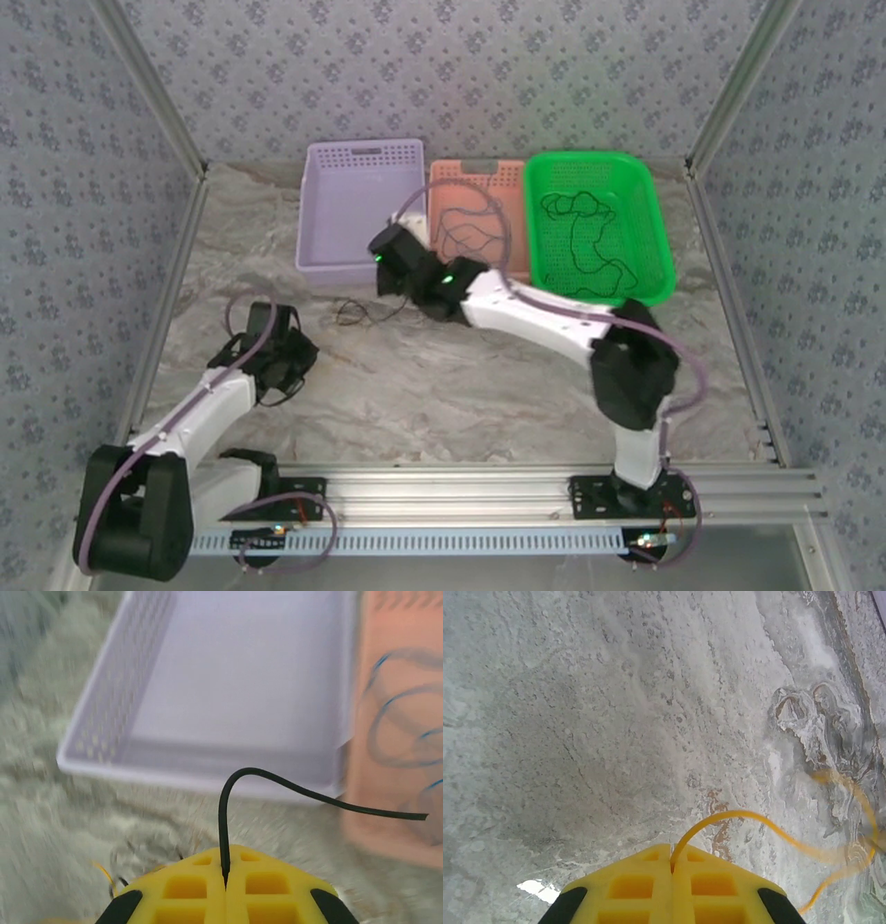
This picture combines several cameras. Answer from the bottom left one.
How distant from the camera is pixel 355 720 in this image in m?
0.194

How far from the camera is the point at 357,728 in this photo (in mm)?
192

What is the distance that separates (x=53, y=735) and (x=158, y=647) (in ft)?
0.637

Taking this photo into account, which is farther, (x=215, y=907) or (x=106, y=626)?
(x=106, y=626)

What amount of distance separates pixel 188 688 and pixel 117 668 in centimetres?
8.8

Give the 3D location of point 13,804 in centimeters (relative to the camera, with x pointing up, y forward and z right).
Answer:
(-6.1, 35.1, -27.5)

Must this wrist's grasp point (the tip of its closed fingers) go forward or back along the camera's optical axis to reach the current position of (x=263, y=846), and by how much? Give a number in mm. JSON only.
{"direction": "forward", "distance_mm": 163}

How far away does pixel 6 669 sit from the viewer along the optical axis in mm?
497

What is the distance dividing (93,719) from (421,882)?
1.105 ft

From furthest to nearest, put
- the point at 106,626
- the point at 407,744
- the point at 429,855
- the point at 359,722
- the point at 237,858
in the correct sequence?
the point at 106,626, the point at 407,744, the point at 359,722, the point at 429,855, the point at 237,858

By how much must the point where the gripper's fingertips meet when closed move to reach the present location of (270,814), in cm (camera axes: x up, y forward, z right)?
(-2.1, 17.3, 4.6)

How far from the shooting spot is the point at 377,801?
0.800 ft

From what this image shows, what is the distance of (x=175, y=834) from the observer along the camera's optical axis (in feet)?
0.925

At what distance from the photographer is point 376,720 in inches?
10.73

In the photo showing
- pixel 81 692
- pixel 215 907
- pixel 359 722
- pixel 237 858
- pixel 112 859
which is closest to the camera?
pixel 215 907

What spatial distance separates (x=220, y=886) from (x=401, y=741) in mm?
264

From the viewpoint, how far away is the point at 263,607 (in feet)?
1.224

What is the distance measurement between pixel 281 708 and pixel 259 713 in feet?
0.084

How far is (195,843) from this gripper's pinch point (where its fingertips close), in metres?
0.189

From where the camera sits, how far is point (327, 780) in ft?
0.857

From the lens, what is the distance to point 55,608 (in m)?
0.555

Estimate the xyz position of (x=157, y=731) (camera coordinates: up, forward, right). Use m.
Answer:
(0.034, 0.337, -0.082)

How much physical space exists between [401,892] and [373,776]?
9.8 centimetres

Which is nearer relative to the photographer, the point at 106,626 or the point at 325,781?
the point at 325,781

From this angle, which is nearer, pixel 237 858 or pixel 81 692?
pixel 237 858

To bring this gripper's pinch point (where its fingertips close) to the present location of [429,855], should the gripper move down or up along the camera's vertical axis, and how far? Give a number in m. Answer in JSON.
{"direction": "down", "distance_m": 0.020}

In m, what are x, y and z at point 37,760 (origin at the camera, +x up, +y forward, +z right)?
(-0.004, 0.371, -0.256)
